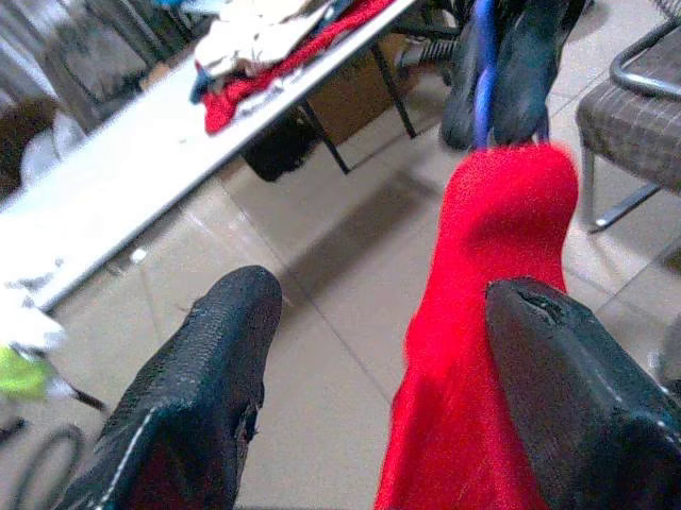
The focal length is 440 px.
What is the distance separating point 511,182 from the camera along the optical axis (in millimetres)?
121

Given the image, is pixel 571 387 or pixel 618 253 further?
pixel 618 253

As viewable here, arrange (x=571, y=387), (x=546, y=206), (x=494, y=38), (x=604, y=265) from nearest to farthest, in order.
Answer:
(x=571, y=387) → (x=546, y=206) → (x=494, y=38) → (x=604, y=265)

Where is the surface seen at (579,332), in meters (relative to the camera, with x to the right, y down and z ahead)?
(0.040, 0.013, 0.071)

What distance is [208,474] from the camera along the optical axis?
6.4cm

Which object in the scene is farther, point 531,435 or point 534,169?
point 534,169

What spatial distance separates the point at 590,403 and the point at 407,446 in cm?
5.1

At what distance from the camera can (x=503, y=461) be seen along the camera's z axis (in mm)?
91

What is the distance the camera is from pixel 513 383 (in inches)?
3.36

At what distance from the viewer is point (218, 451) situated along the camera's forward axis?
6.3cm

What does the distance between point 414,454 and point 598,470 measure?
0.048 meters

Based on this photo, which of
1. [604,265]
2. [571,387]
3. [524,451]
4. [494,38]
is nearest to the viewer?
[571,387]

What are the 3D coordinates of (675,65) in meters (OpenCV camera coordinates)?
(0.558, -0.317, 0.708)

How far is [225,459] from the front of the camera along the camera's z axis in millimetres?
65

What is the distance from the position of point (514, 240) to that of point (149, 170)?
0.840m

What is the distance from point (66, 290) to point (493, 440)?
77.0cm

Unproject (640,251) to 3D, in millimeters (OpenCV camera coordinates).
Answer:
(706, -7, 1001)

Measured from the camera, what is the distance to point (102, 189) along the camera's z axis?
0.874 meters

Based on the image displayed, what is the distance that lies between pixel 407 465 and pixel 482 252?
0.059 metres

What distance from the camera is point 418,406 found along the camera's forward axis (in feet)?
0.337

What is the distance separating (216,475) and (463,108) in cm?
14.6

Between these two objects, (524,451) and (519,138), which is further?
(519,138)

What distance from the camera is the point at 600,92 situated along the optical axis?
78.9 cm
